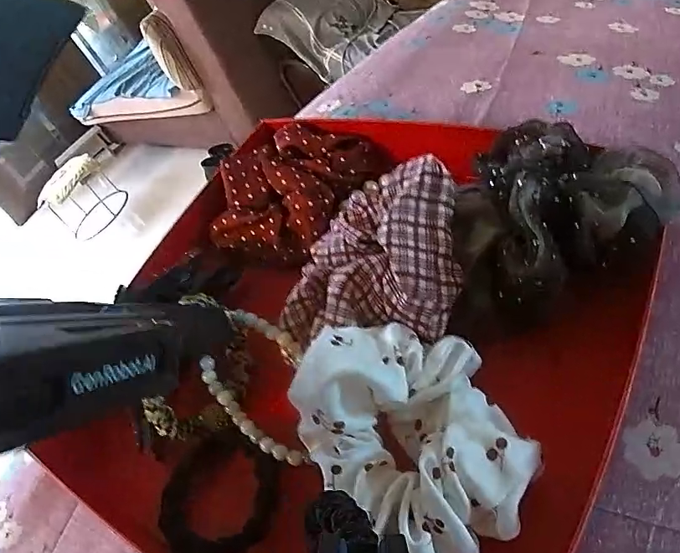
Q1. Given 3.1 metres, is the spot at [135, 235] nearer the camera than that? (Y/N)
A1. Y

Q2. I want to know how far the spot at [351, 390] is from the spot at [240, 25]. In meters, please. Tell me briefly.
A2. Approximately 1.73 metres.

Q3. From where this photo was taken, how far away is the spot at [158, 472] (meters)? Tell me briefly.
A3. I'd estimate 0.21 metres.

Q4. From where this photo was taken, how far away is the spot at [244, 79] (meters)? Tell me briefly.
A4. I'd estimate 1.70 metres.

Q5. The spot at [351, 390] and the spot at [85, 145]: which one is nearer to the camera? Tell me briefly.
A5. It's the spot at [351, 390].

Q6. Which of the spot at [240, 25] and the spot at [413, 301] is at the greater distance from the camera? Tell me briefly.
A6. The spot at [240, 25], it's more distant.

